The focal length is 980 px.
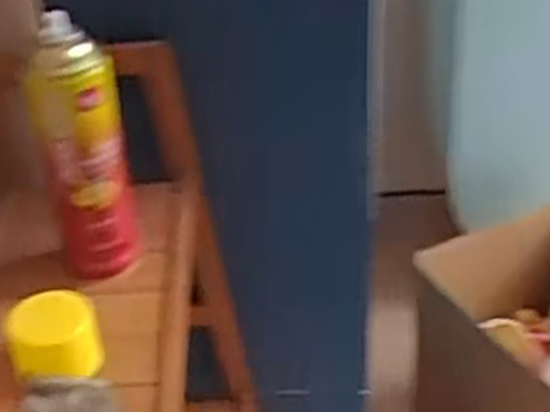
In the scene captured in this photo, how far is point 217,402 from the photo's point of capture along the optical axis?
1.209 metres

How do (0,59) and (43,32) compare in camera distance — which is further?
(0,59)

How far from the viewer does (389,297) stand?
2.533 m

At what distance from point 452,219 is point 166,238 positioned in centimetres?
188.7

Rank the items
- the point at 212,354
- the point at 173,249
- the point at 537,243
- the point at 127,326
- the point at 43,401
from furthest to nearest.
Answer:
the point at 537,243 > the point at 212,354 > the point at 173,249 > the point at 127,326 > the point at 43,401

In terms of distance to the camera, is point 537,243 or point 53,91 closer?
point 53,91

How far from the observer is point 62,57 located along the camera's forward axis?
2.578ft

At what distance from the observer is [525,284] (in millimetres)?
2130

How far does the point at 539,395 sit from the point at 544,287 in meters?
0.580

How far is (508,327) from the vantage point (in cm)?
190.9

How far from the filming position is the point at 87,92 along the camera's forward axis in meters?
0.786

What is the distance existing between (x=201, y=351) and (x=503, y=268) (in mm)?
1013

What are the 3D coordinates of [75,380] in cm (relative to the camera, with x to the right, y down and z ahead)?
(-16.0, 14.0, 77.1)

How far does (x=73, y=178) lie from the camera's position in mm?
840

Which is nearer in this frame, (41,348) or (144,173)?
(41,348)

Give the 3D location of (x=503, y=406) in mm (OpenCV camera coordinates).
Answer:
(371, 327, 1594)

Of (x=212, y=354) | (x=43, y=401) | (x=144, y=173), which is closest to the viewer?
(x=43, y=401)

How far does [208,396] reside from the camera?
124.6 cm

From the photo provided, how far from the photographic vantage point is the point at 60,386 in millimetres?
766

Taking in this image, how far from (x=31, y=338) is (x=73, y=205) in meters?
0.129

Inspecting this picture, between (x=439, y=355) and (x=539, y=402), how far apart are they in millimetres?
214

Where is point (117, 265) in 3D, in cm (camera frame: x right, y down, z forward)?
(-14.5, 5.5, 89.6)

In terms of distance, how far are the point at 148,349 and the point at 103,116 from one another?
20.6 centimetres
